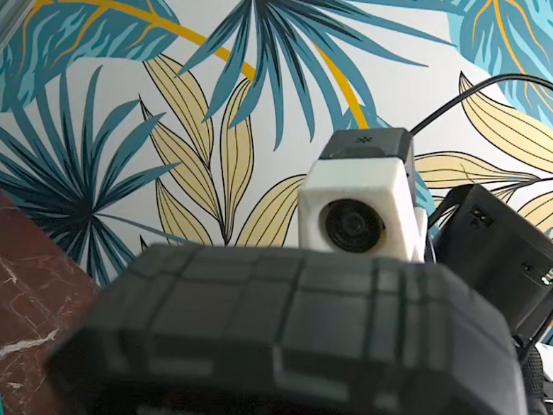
Find which of point (10, 411) and point (535, 147) lies farther from the camera. Point (535, 147)
Tell me the distance between point (535, 147) and point (255, 122). In centimetres, please. 39.7 cm
At what distance from the camera does point (265, 75) appear? In centimetres, please. 68.2 cm
So how far away from us is point (255, 122) in this picture? In centimetres, please. 69.7 cm
Checking: how far is point (430, 15) from my camera right now? In centimetres, please. 63.4 cm
Camera distance of point (316, 98)? In centimetres, please. 67.8 cm
